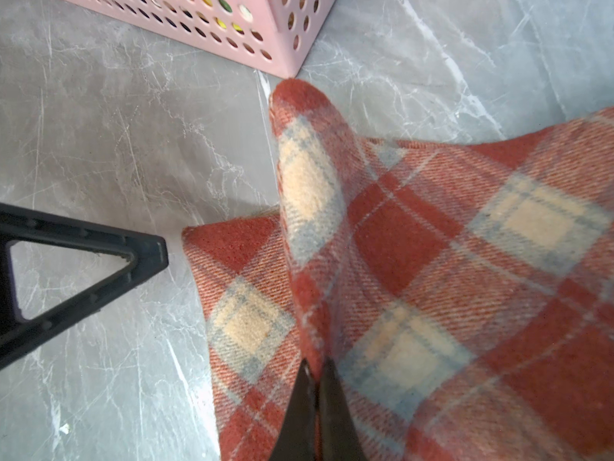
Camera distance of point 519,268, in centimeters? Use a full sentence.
Point 519,268 appears at a camera distance of 12.5 centimeters.
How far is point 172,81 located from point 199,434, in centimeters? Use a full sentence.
The Euclidean distance from point 172,81 to point 199,434 measures 24.6 centimeters.
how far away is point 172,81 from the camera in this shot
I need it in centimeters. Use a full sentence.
Measured from the camera, point 172,81 is 21.9 centimeters away.
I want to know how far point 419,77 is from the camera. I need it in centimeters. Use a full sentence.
Point 419,77 is at a depth of 17.3 centimeters.
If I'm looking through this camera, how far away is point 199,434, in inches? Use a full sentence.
Point 199,434 sits 6.5 inches from the camera.
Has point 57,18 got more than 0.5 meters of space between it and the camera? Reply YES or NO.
NO.
